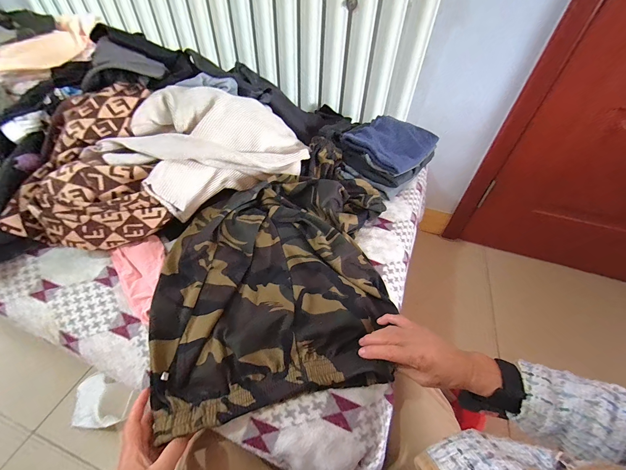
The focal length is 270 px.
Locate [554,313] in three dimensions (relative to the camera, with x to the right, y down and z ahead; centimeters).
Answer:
(123.4, 40.3, 137.4)

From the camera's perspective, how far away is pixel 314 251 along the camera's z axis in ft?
1.684

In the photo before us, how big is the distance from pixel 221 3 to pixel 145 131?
66.4 centimetres

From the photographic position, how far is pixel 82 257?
53.7 cm

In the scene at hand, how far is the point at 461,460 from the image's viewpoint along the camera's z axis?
26.2 cm

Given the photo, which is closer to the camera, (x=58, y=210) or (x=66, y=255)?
(x=58, y=210)

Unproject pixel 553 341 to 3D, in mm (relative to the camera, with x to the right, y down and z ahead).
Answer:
(1285, 569, 1436)

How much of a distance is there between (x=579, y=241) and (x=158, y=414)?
1527 mm

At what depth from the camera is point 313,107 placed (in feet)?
3.390

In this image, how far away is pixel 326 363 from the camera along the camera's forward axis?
0.394 meters

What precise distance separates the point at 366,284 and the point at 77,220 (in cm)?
53.9

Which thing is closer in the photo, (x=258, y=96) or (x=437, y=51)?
(x=258, y=96)

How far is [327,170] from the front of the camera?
670 mm

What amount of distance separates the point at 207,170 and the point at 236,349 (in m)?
0.363

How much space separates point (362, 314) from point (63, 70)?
941 millimetres

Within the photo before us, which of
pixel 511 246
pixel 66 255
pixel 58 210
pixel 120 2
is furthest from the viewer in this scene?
pixel 511 246

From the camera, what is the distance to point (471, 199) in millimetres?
1132

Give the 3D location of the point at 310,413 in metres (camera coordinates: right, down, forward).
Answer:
(-0.003, 0.248, 0.375)

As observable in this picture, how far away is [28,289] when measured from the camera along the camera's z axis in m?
0.503

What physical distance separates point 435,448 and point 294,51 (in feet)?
3.610

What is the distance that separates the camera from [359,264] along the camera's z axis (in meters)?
0.511

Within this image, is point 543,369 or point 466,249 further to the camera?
point 466,249

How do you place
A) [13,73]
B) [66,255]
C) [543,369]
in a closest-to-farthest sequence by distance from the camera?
[543,369] < [66,255] < [13,73]
